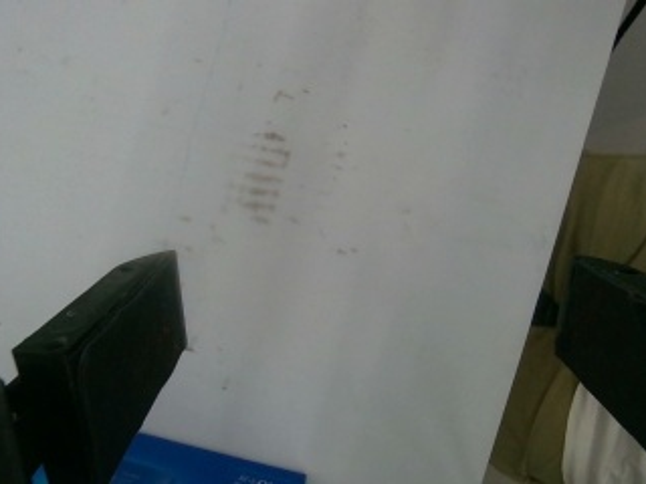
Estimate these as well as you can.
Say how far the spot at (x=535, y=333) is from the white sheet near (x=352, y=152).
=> It's about 0.339 metres.
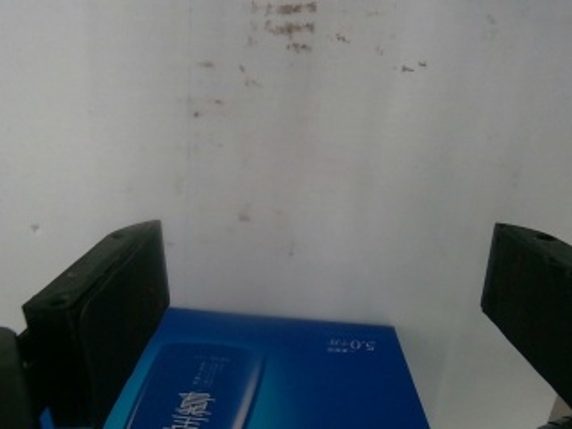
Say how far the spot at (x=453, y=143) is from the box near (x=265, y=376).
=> It's about 0.189 metres.
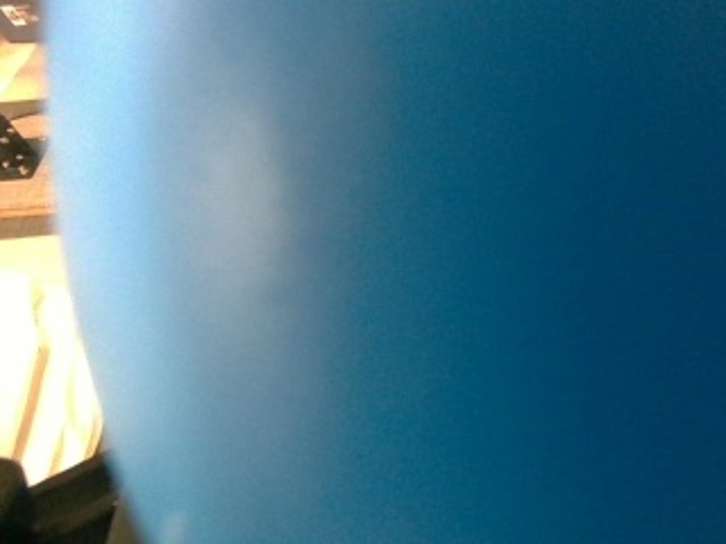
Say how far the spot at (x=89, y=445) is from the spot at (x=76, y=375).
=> It's about 0.056 metres.
